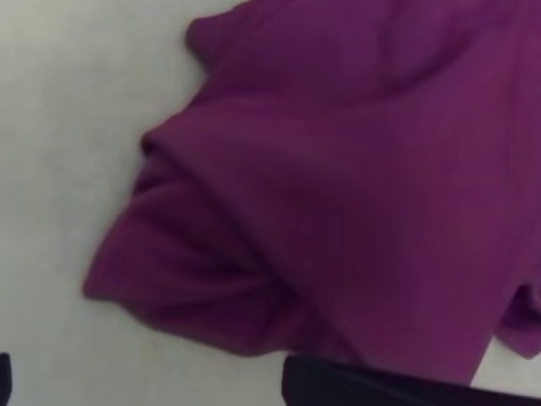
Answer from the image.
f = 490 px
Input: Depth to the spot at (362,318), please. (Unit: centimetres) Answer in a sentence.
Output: Along the camera's viewing axis, the spot at (362,318) is 16.1cm out.
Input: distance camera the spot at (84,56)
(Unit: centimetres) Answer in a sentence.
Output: In camera coordinates, the spot at (84,56) has a depth of 18.9cm.
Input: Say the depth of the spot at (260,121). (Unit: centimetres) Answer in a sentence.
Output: The distance between the lens and the spot at (260,121) is 17.6cm.
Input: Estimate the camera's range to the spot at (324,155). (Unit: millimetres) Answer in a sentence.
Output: The estimated depth of the spot at (324,155) from the camera is 165mm.
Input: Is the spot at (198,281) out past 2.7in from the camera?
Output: Yep
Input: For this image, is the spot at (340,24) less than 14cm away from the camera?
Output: Nope
